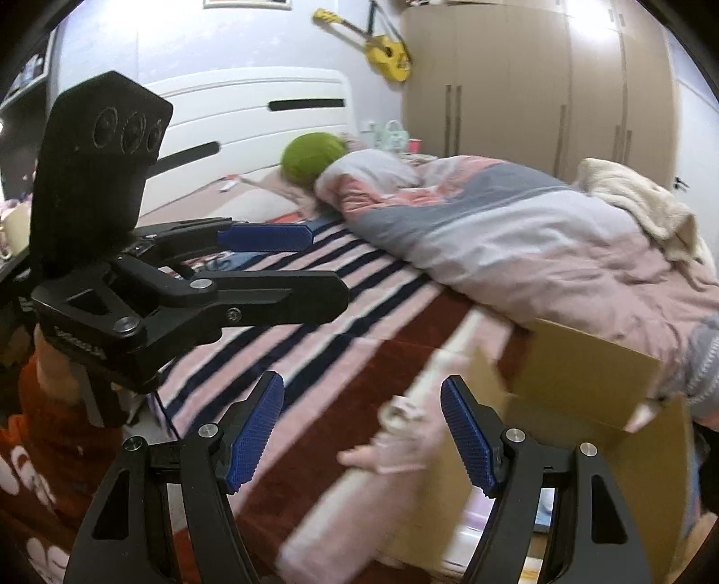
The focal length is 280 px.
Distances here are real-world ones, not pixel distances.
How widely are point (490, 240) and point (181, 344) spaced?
0.474 m

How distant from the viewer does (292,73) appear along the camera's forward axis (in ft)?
3.140

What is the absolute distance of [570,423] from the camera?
0.572ft

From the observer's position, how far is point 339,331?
0.426 m

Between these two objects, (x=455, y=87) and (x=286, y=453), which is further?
(x=455, y=87)

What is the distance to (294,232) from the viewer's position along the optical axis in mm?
170

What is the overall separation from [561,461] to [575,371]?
0.490 ft

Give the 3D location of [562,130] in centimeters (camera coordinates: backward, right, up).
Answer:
(-116.4, 134.6, 116.0)

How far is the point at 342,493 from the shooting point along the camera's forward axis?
23.8 cm

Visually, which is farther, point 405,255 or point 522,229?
point 405,255

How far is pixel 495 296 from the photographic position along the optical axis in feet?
1.376

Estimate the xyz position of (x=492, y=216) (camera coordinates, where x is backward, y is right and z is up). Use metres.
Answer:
(-0.447, 0.245, 0.164)

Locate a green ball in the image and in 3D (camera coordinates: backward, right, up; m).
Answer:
[312,157], at (-0.776, -0.145, 0.468)

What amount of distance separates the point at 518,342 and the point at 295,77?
1.431 meters

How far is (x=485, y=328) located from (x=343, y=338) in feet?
0.752

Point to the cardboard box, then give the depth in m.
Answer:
[584,378], 0.159 m

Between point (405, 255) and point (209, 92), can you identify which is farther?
point (209, 92)

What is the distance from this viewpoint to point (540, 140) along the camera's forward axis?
4.342 ft

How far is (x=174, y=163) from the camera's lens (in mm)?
752
